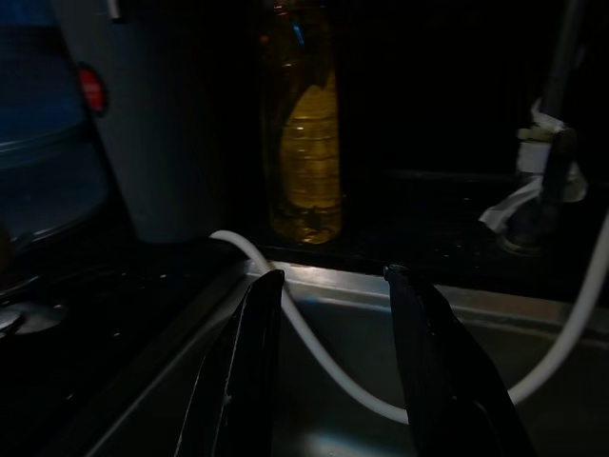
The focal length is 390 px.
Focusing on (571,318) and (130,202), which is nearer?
(571,318)

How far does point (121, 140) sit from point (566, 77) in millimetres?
360

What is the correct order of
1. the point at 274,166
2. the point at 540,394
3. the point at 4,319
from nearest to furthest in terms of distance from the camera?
the point at 4,319, the point at 540,394, the point at 274,166

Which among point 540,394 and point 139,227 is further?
point 139,227

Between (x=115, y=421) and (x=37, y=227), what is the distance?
267 mm

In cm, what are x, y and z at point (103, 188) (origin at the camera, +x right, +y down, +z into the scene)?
(-26.1, -4.3, 49.7)

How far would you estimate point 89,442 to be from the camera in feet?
0.76

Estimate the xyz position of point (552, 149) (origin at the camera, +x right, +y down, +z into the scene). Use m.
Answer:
(0.161, -0.047, 0.249)

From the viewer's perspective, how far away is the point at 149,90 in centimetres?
32.9

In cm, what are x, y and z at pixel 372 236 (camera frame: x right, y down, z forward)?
(6.7, 1.4, 37.8)

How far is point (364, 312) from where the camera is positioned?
335 mm

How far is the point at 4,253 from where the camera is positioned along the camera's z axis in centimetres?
28.2

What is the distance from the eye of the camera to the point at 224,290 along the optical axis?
0.36m

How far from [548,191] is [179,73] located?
0.997ft

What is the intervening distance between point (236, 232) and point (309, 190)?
9.3cm

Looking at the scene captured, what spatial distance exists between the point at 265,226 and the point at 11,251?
0.22 m

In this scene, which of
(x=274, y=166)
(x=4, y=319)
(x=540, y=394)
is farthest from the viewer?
(x=274, y=166)

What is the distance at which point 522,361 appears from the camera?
29.9cm

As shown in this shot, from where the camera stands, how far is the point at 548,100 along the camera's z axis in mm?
275

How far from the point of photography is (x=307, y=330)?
1.107 ft

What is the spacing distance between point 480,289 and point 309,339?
0.15 meters

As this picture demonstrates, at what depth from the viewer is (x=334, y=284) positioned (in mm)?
349

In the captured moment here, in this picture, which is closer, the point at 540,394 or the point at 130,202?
the point at 540,394
